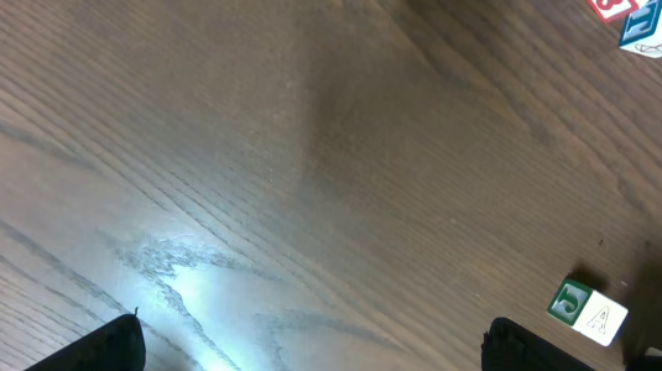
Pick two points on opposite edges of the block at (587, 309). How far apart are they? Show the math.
True size ~ 2.9 cm
Endpoints: (577, 329), (598, 292)
Apparent size = sqrt((598 - 577)**2 + (329 - 292)**2) = 43 px
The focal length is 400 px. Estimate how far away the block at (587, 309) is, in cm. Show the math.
Distance from the camera = focal length * true size / apparent size = 400 * 2.9 / 43 = 27.0 cm
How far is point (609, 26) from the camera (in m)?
0.287
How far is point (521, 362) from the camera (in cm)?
7.9
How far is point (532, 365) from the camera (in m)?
0.075
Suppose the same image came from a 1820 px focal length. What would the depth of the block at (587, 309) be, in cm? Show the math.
Distance from the camera = focal length * true size / apparent size = 1820 * 2.9 / 43 = 122.7 cm
